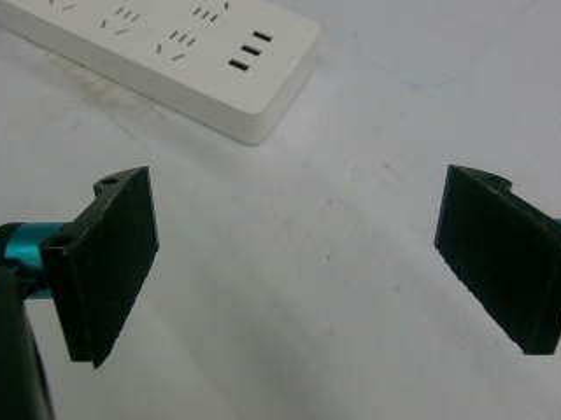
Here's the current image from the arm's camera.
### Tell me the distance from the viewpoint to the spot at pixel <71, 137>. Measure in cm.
about 22.5 cm

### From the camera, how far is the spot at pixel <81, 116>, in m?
about 0.233 m

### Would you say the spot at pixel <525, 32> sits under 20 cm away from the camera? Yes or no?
no

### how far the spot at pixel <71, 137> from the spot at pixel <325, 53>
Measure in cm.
about 17.8 cm

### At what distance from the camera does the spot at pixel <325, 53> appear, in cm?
about 27.0 cm

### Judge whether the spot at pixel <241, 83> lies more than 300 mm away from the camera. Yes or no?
no

